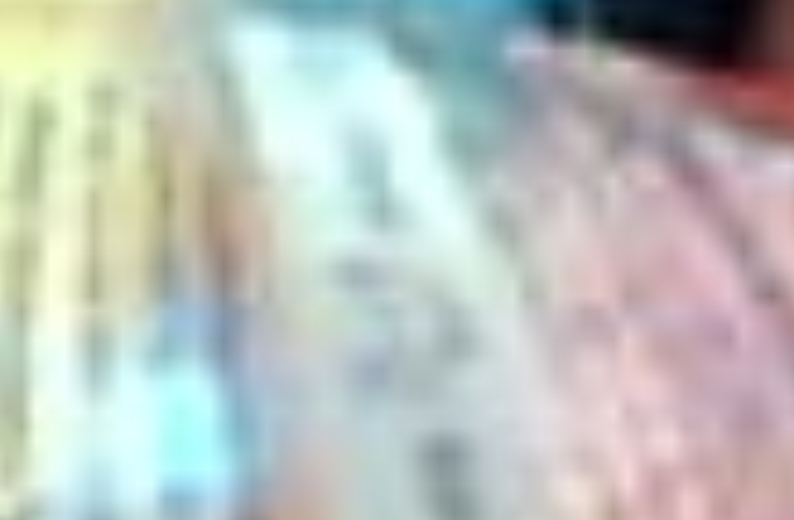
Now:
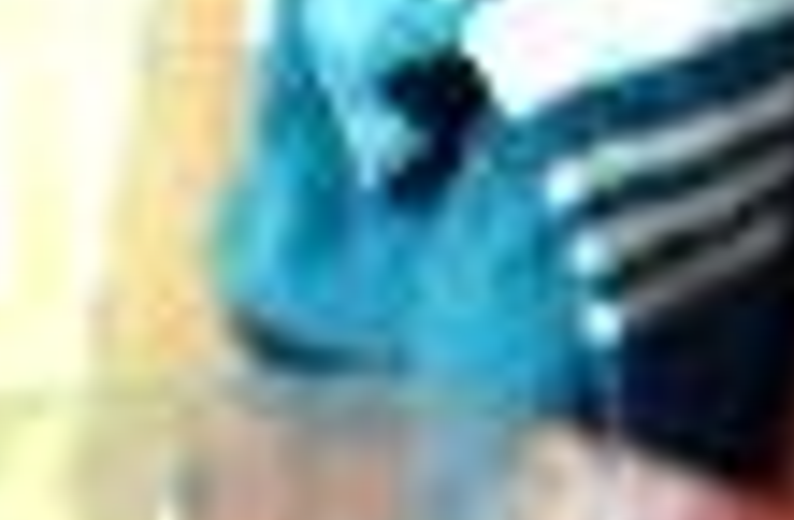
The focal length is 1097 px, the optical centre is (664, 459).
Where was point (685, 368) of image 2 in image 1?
out of view
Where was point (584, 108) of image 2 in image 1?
out of view
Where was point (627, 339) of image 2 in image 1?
out of view
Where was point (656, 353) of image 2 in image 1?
out of view
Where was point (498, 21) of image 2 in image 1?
out of view
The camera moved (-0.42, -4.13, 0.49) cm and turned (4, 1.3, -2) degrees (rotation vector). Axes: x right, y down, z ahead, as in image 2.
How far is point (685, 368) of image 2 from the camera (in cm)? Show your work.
In image 1: out of view, so can't triangulate
Estimated depth ≈ 12.7 cm
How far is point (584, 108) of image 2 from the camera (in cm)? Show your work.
In image 1: out of view, so can't triangulate
Estimated depth ≈ 11.4 cm
